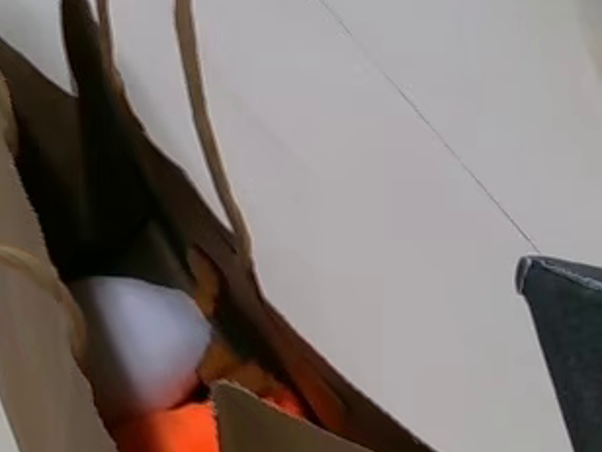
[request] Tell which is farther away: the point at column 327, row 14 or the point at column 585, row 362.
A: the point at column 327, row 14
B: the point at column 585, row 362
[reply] A: the point at column 327, row 14
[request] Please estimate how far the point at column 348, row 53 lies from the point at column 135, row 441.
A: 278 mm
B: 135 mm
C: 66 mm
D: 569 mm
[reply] A: 278 mm
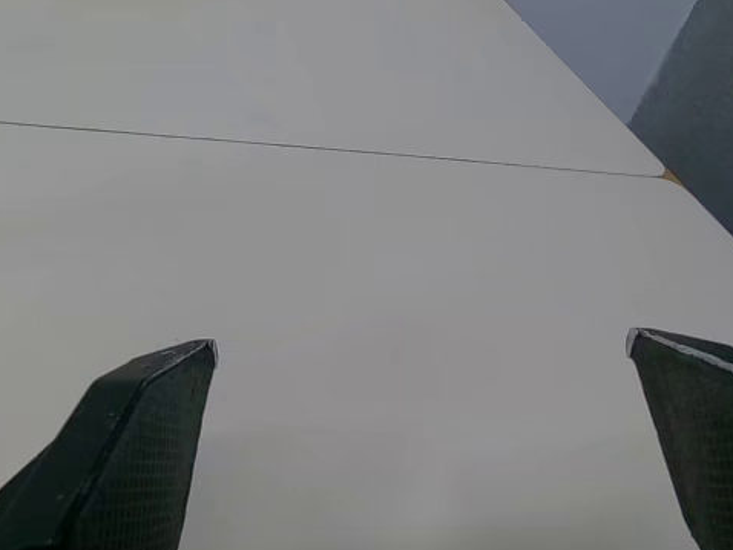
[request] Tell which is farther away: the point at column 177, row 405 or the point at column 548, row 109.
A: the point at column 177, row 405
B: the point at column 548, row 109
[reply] B: the point at column 548, row 109
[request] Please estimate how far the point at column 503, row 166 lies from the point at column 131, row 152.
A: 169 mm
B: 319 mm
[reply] A: 169 mm
